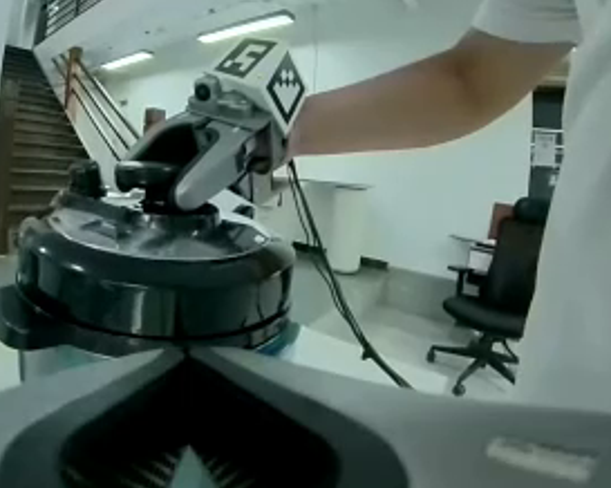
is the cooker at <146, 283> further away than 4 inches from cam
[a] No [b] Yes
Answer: b
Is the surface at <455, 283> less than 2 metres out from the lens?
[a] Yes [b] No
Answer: b
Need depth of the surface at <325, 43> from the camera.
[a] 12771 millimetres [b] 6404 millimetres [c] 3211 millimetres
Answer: c
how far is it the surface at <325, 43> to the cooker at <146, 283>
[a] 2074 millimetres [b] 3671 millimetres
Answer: b
